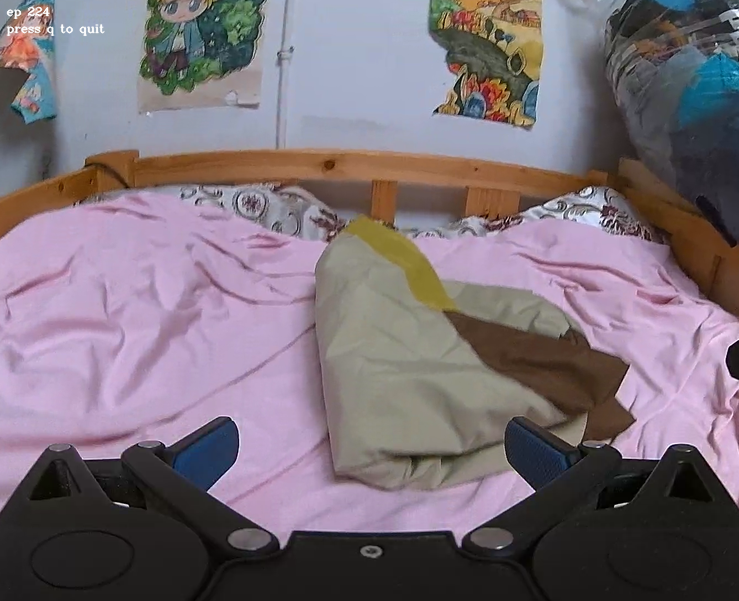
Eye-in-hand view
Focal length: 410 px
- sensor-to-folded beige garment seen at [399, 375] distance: 11.7 in
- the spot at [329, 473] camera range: 11.8 in
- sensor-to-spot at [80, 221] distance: 16.4 in
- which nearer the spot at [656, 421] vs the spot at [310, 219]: The spot at [656, 421]
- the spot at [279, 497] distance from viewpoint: 10.7 in
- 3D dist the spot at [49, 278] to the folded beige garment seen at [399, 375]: 15.0 in
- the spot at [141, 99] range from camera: 25.8 in
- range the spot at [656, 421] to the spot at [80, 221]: 27.6 in
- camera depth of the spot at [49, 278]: 13.8 in
